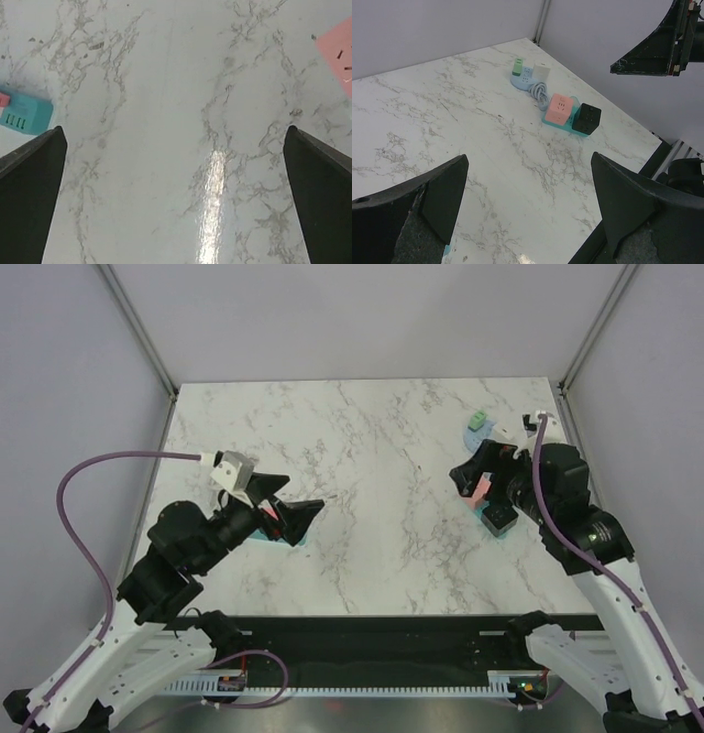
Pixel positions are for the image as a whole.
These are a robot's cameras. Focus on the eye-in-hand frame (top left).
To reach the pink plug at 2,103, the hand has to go left.
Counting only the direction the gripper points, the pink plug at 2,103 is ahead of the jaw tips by 0.24 m.
